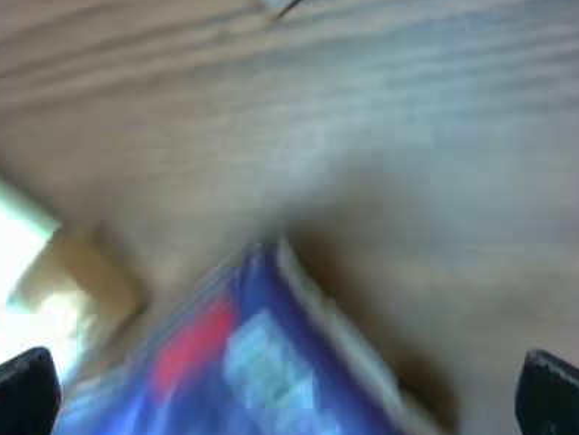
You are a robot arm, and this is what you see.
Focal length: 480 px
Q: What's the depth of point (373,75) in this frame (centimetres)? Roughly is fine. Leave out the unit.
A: 21
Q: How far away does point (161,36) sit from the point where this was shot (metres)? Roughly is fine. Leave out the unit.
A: 0.23
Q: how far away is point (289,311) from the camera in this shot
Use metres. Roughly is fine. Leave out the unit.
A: 0.17
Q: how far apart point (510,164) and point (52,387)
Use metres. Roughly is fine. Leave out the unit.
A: 0.19
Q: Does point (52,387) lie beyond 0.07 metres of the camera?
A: Yes
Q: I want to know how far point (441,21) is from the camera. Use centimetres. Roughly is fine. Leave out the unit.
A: 21
